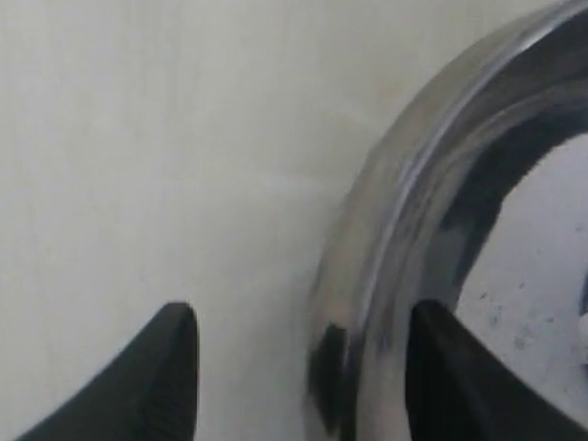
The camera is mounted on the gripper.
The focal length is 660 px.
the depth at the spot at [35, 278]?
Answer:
13.6cm
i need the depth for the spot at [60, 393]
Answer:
13.9cm
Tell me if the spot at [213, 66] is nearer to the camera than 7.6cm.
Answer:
no
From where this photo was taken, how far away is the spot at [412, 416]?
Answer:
11.6cm
